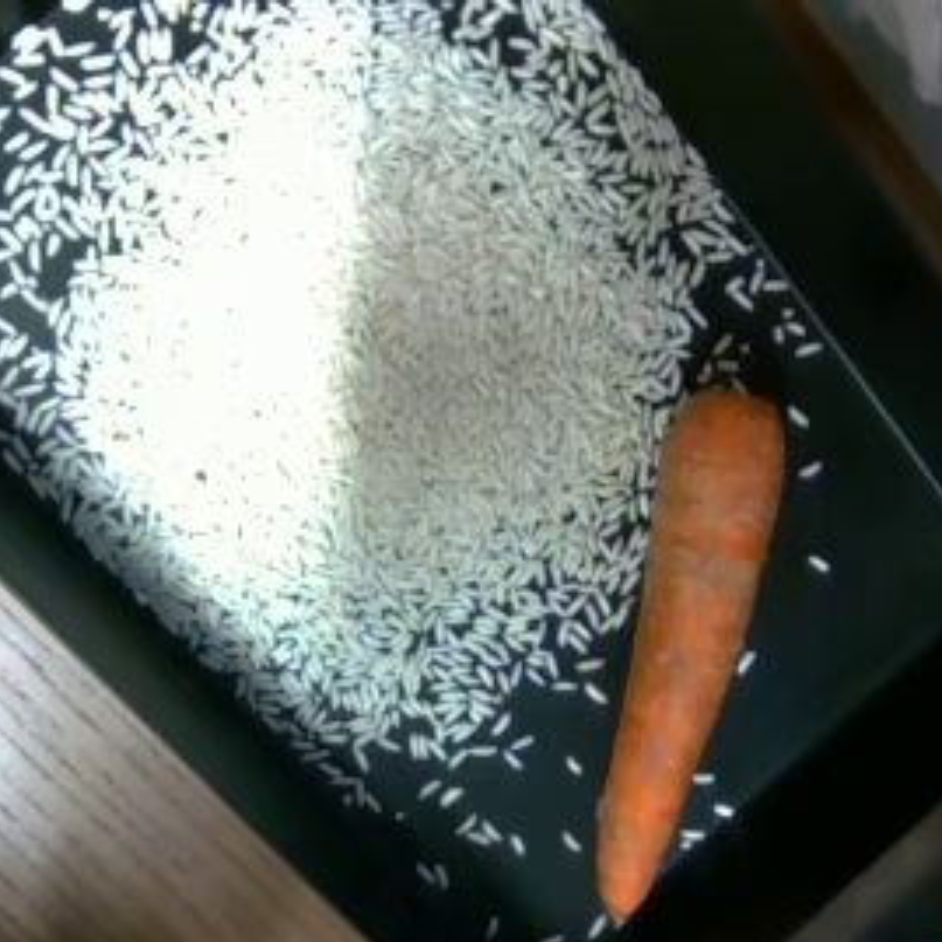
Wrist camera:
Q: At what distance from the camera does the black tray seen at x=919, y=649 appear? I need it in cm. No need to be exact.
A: It's about 30 centimeters away.
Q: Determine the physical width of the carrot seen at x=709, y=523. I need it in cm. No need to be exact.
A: Around 2 centimeters across.
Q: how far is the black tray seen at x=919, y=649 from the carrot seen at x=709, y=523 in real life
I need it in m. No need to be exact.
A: Best guess: 0.08 meters.
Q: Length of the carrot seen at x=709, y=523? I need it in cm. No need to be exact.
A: Around 12 centimeters long.
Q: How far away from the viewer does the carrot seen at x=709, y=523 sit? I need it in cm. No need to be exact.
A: It's roughly 25 centimeters from the lens.
